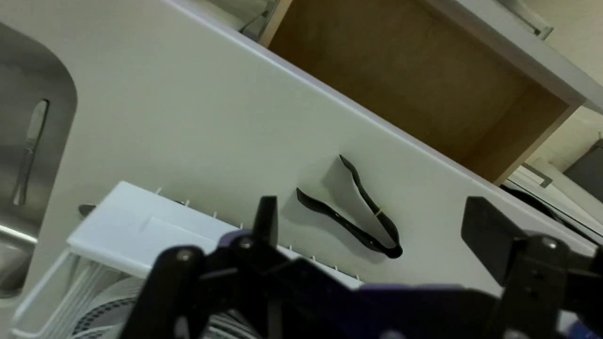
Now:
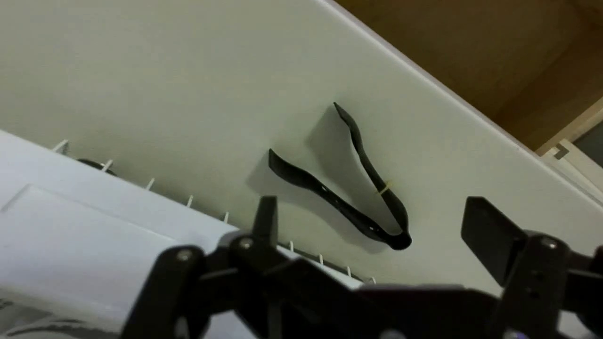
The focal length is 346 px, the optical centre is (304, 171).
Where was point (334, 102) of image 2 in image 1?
[339, 155]
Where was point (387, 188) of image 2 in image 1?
[380, 211]
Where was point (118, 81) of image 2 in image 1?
[198, 148]
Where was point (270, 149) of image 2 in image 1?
[297, 188]
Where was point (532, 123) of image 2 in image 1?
[492, 159]
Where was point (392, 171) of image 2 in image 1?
[384, 200]
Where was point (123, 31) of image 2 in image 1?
[205, 118]
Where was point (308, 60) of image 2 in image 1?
[321, 129]
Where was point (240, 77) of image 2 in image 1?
[277, 142]
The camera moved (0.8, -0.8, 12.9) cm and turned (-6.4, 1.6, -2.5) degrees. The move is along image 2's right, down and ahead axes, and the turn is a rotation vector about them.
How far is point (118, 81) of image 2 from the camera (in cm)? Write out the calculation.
Match in image 1: (198, 148)
Lens distortion: small
Corrected for the turn = (198, 148) rotated by (6.4, -1.6, 2.5) degrees = (188, 103)
Disparity in x = 188 - 118 = 70 px
Pixels from centre = 188 - 304 = -116 px
Depth = (focal length * move right - pixels from centre * move ahead) / disparity = (346 * 0.8 - (-116) * 12.9) / 70 = (276.8 - (-1496.4)) / 70 = 1773.2 / 70 = 25.3 cm
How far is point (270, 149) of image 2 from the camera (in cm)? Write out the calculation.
Match in image 1: (297, 188)
Lens distortion: small
Corrected for the turn = (297, 188) rotated by (6.4, -1.6, 2.5) degrees = (287, 149)
Disparity in x = 287 - 270 = 17 px
Pixels from centre = 287 - 304 = -17 px
Depth = (focal length * move right - pixels from centre * move ahead) / disparity = (346 * 0.8 - (-17) * 12.9) / 17 = (276.8 - (-219.3)) / 17 = 496.1 / 17 = 29.2 cm
